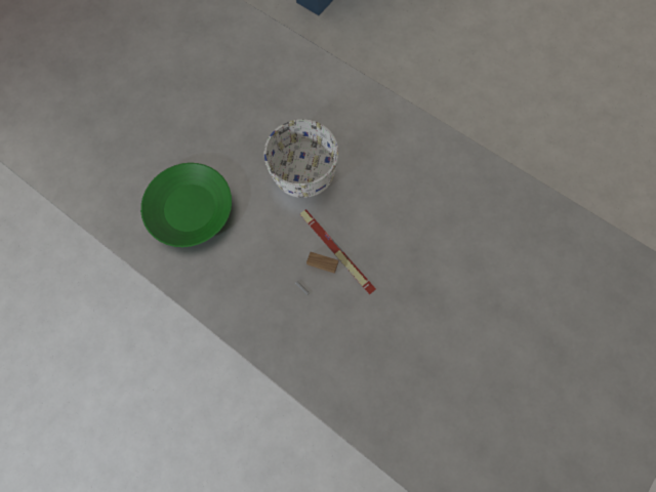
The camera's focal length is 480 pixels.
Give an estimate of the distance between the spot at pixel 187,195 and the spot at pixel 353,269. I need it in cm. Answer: 35.3
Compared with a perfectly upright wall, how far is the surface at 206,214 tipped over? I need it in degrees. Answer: 88
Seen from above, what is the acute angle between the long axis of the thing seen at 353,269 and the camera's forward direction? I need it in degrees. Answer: 35
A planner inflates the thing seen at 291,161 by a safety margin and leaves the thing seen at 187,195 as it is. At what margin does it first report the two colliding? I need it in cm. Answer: 8.2
